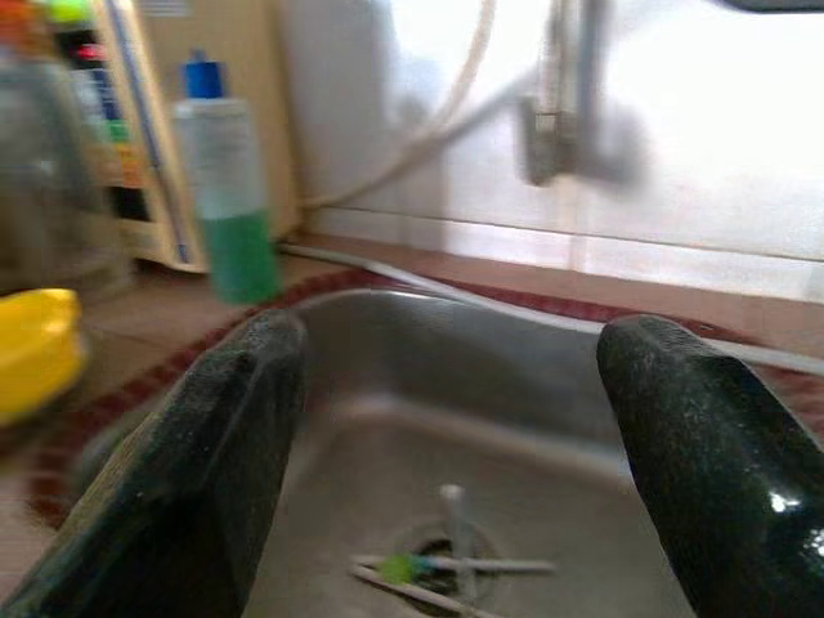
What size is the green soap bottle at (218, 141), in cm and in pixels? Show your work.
Real span: about 20.3 cm
Opposite edges: (198, 51), (254, 301)
Span in the image = sqrt((254 - 198)^2 + (301 - 51)^2) = 256 px
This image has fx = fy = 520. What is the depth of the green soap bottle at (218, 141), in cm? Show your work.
Distance from the camera = focal length * real span / span in the image = 520 * 20.3 / 256 = 41.2 cm
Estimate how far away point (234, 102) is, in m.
0.399
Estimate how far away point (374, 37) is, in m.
0.491
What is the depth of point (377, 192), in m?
0.558
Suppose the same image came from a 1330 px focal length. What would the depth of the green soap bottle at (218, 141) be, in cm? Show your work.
Distance from the camera = focal length * real span / span in the image = 1330 * 20.3 / 256 = 105.5 cm
